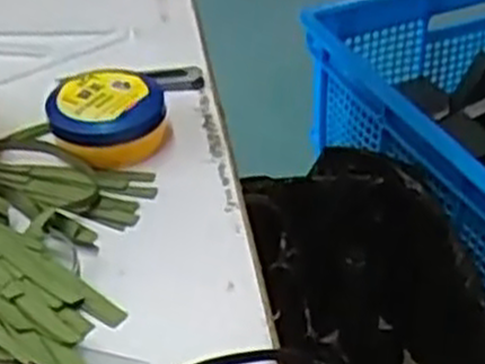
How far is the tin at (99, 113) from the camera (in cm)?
53.8
